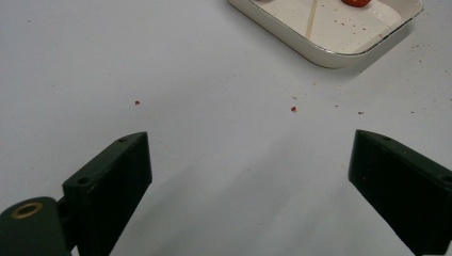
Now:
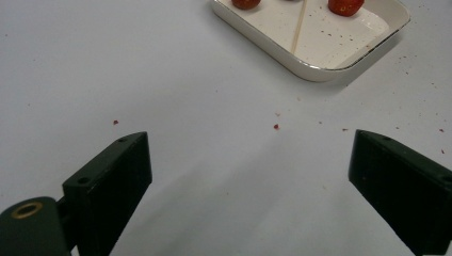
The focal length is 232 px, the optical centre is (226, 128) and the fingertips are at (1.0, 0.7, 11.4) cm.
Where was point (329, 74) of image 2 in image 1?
[345, 59]
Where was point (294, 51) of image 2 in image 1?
[309, 39]
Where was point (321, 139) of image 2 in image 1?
[338, 121]
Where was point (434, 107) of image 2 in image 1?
[448, 93]
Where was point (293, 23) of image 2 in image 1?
[306, 12]
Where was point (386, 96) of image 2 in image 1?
[400, 82]
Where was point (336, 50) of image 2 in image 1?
[349, 39]
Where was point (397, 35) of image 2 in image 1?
[409, 25]
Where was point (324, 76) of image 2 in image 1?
[339, 62]
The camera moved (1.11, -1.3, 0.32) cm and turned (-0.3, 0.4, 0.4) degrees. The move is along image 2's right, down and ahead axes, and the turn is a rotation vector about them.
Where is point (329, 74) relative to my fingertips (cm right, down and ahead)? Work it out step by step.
In image 1: (345, 59)
Lens distortion: small
Corrected for the turn = (345, 59) rotated by (0.3, -0.4, -0.4) degrees = (343, 57)
Disparity in y = 57 − 74 = -17 px
Pixels from centre = 57 − 128 = -71 px
Depth = (focal length × move down − pixels from centre × move ahead) / disparity = (232 × (-1.3) − (-71) × 0.32) / (-17) = (-301.6 − (-22.72)) / (-17) = -278.88 / (-17) = 16.4 cm
Right of the camera = (x − centre x) × depth / focal length = (329 − 226) × 16.4 / 232 = 7.3 cm
Down from the camera = (y − centre y) × depth / focal length = (74 − 128) × 16.4 / 232 = -3.8 cm
Offset = (right, down, depth) − fingertips = (7.3, -3.8, 16.4) − (1.0, 0.7, 11.4) = (6.3, -4.5, 5.0) cm
Between the fingers? no
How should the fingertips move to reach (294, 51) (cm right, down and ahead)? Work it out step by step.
In image 1: (309, 39)
Lens distortion: small
Corrected for the turn = (309, 39) rotated by (0.3, -0.4, -0.4) degrees = (307, 37)
Disparity in y = 37 − 51 = -14 px
Pixels from centre = 37 − 128 = -91 px
Depth = (focal length × move down − pixels from centre × move ahead) / disparity = (232 × (-1.3) − (-91) × 0.32) / (-14) = (-301.6 − (-29.12)) / (-14) = -272.48 / (-14) = 19.5 cm
Right of the camera = (x − centre x) × depth / focal length = (294 − 226) × 19.5 / 232 = 5.7 cm
Down from the camera = (y − centre y) × depth / focal length = (51 − 128) × 19.5 / 232 = -6.5 cm
Offset = (right, down, depth) − fingertips = (5.7, -6.5, 19.5) − (1.0, 0.7, 11.4) = (4.7, -7.2, 8.1) cm
Between the fingers? no
